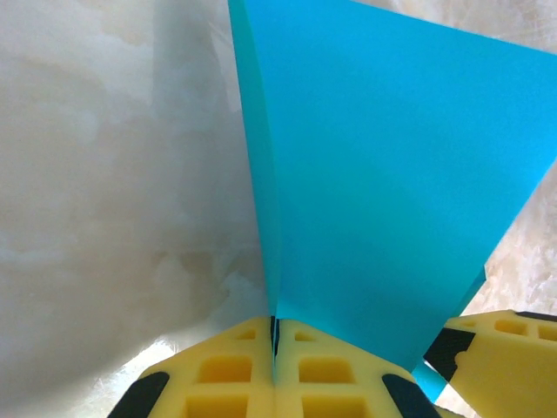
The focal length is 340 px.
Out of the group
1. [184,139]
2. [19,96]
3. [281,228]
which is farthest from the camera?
[281,228]

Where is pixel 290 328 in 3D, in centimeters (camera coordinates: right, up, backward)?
(0.4, -2.9, -8.4)

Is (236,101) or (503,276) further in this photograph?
(503,276)

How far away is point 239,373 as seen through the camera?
0.073m

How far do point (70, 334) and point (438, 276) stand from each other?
119mm

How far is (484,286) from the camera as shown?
227mm

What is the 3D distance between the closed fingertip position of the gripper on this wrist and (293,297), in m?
0.026

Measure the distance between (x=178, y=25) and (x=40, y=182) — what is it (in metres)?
0.049

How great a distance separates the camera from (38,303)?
0.077 meters

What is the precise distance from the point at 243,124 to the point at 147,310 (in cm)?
5.8

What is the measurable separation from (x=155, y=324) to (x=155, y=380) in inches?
1.36

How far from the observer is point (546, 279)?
31.2 cm

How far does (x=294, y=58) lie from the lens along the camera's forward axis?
0.339ft

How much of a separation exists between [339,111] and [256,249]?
0.052m

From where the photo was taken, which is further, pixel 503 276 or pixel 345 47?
pixel 503 276

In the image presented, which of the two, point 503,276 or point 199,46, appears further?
point 503,276

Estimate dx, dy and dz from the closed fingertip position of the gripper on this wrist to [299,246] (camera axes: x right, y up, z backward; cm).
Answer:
(0.8, 2.3, -2.2)

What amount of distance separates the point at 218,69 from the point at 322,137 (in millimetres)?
39

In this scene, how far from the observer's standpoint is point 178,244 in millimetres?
94

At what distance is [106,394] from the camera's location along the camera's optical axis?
0.090 meters

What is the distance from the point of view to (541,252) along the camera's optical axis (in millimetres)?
288

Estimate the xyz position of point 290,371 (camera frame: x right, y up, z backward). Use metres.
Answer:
(0.003, -0.030, -0.065)

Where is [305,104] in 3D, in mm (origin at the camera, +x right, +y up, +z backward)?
(10, 34, -107)

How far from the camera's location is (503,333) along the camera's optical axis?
11.8 cm

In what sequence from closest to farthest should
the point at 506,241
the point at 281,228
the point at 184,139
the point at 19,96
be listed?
the point at 19,96 < the point at 184,139 < the point at 281,228 < the point at 506,241

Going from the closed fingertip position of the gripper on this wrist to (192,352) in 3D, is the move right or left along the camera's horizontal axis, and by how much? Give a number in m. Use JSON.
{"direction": "left", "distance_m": 0.018}

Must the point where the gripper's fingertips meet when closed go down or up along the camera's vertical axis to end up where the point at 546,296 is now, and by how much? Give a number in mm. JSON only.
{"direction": "down", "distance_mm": 45}
